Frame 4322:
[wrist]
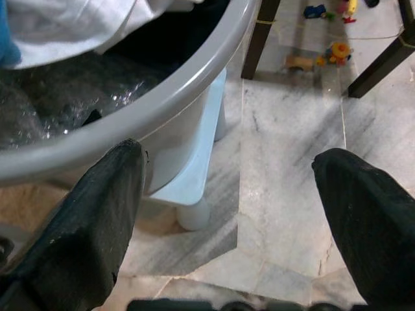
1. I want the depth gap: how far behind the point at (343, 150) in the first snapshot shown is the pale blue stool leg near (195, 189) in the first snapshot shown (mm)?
310 millimetres
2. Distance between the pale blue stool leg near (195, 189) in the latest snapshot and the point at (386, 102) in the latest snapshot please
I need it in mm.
661 millimetres
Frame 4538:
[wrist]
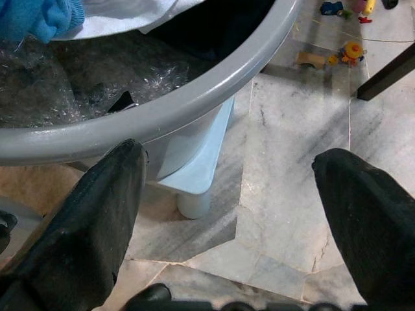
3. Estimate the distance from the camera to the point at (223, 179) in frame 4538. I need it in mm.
655 millimetres
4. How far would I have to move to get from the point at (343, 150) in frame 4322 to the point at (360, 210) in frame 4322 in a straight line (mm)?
28 millimetres
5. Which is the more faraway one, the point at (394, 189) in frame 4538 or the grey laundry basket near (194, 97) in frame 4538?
The grey laundry basket near (194, 97) in frame 4538
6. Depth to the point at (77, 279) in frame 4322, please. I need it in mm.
60 millimetres
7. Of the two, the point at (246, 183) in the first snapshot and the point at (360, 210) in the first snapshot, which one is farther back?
The point at (246, 183) in the first snapshot
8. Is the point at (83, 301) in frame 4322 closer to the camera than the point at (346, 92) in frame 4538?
Yes
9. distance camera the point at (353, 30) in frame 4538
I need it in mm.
803 millimetres
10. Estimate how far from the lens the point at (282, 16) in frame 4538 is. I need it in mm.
147 millimetres
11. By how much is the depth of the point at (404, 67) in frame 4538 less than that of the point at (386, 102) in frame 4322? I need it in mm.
133 millimetres
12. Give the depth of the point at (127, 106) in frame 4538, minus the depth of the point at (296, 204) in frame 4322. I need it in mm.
-464 millimetres
